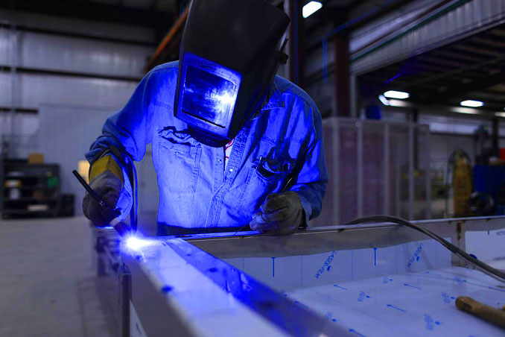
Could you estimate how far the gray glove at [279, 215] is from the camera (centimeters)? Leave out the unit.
101.0
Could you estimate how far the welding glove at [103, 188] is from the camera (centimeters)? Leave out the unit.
104.3
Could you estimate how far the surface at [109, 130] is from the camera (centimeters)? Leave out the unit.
122.1
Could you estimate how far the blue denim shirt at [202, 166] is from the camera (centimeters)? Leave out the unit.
125.3
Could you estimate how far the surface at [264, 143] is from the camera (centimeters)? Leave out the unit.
128.0
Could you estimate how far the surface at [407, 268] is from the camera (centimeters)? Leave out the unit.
111.5
